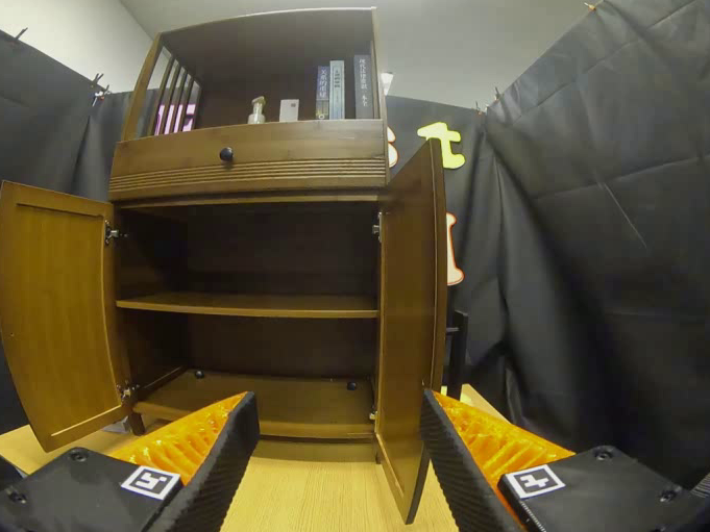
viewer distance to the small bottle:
77 cm
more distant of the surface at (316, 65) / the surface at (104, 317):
the surface at (316, 65)
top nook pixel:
(296, 89)
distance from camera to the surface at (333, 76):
70 cm
